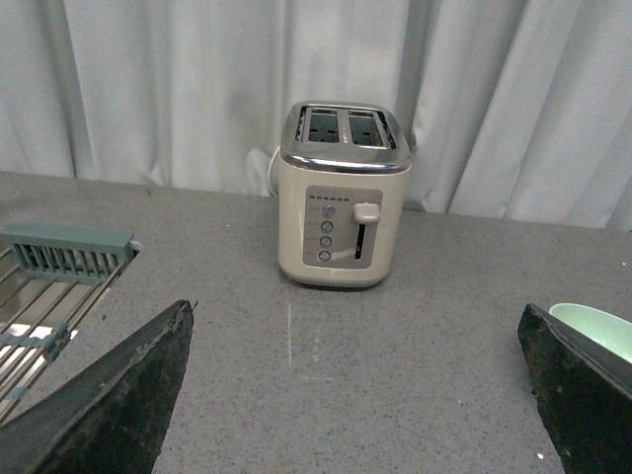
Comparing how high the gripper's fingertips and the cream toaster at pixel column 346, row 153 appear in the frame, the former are lower.
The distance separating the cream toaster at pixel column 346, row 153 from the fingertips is 35.4cm.
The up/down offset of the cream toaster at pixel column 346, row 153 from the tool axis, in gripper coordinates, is 6.5cm down.
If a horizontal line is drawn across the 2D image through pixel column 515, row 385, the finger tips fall above it.
